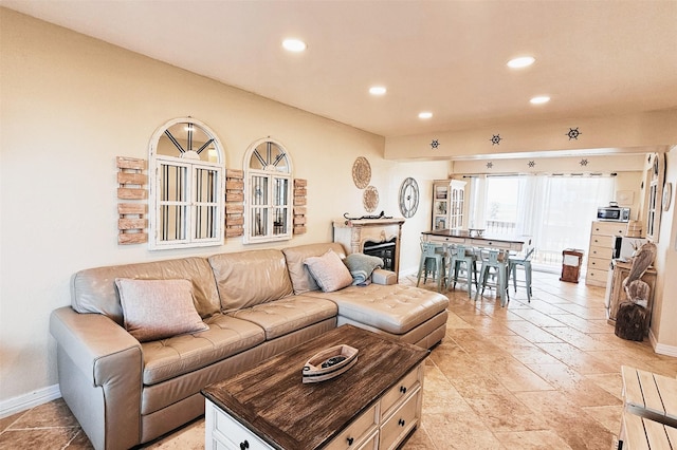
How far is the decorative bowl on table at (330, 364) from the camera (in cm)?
185.5
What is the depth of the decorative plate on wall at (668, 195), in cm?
350.6
